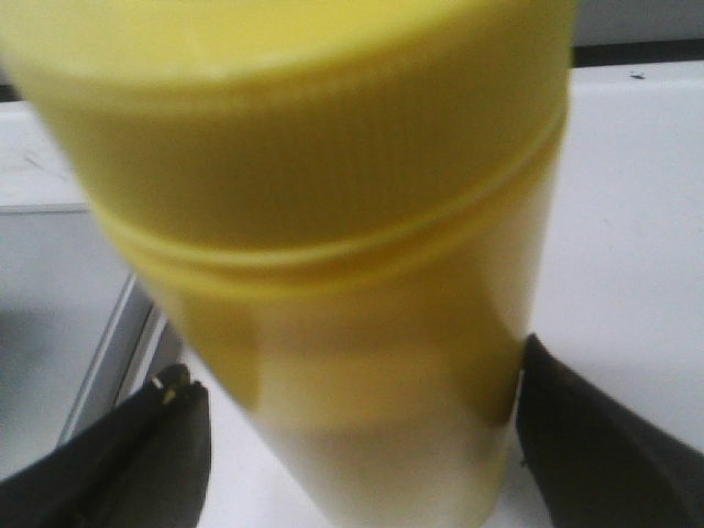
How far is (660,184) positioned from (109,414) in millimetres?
233

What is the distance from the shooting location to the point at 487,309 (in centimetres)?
8.9

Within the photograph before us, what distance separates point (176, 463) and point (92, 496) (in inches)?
1.15

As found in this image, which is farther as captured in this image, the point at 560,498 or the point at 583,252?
the point at 583,252

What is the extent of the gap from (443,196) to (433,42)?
0.02 m

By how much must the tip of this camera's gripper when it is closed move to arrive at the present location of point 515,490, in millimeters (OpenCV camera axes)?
(48, 42, 52)

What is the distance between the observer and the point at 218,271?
7.0cm

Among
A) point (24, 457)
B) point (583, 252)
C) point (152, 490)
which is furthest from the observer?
point (583, 252)

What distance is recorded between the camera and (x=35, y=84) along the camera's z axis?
70 mm

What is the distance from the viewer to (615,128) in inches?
10.27

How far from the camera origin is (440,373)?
87mm

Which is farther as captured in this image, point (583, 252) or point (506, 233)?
point (583, 252)

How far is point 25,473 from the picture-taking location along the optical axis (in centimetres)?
7.5

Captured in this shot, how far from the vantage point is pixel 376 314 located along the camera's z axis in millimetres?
72

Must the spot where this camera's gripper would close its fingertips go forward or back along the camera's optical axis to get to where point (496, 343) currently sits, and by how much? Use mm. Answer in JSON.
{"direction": "back", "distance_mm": 19}

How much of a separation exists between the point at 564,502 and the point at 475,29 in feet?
0.26

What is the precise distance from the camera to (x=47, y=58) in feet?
0.22

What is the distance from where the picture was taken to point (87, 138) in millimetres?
64

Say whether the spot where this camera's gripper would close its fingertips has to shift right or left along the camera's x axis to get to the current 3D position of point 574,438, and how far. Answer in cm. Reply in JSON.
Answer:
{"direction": "right", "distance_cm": 3.4}

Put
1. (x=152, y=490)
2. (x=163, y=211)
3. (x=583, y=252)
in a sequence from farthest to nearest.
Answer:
(x=583, y=252) > (x=152, y=490) > (x=163, y=211)

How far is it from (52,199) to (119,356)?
14.7 centimetres

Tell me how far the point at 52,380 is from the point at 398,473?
0.413 feet

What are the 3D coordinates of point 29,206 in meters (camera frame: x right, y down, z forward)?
(-0.135, -0.019, 0.231)

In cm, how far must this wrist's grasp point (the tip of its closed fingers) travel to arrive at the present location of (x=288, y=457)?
2.1

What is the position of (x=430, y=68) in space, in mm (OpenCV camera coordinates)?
(9, -21, 61)

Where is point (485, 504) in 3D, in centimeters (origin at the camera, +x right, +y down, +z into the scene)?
(3.9, 7.2, 15.5)

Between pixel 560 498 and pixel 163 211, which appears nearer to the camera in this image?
pixel 163 211
